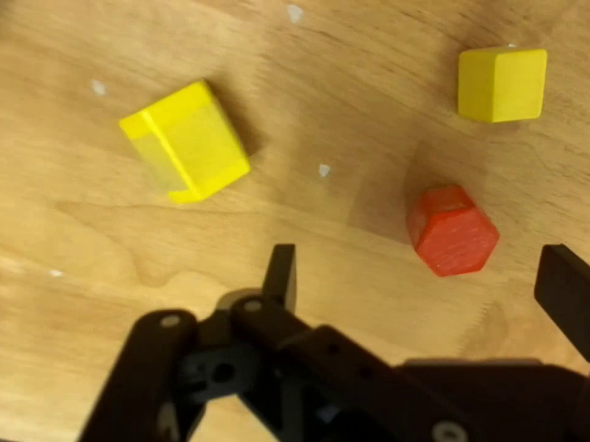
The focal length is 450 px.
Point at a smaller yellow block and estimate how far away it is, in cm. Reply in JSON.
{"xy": [501, 71], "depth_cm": 16.8}
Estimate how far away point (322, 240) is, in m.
0.239
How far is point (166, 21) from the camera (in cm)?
18.7
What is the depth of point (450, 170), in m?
0.223
